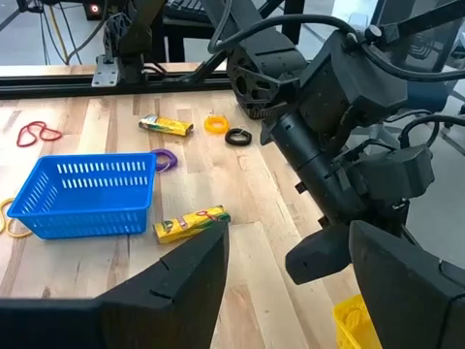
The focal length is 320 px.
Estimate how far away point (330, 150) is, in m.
0.27
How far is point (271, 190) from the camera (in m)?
0.50
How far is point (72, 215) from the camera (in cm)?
35.6
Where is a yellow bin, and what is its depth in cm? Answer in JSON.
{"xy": [360, 330], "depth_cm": 31.2}
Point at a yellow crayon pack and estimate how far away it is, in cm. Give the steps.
Position in the image: (177, 228)
Edges: (157, 234), (227, 213)
Span in pixels = sqrt((227 - 157)^2 + (234 - 213)^2) = 73 px
Actual span: about 9.3 cm
Distance = focal length * actual span / span in pixels = 320 * 9.3 / 73 = 40.8 cm
